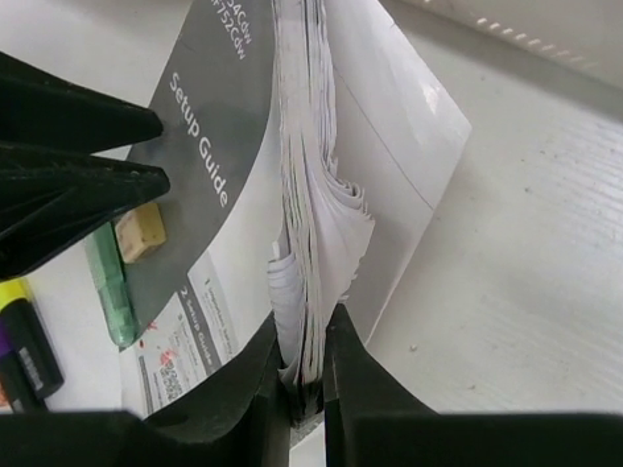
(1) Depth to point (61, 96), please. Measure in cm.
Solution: 21.9 centimetres
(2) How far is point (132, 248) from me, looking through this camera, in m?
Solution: 0.269 metres
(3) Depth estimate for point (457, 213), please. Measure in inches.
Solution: 9.5 inches
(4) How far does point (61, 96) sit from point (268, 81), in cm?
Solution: 9.4 centimetres
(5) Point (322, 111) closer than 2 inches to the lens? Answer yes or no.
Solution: no
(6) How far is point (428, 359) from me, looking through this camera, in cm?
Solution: 24.4 centimetres
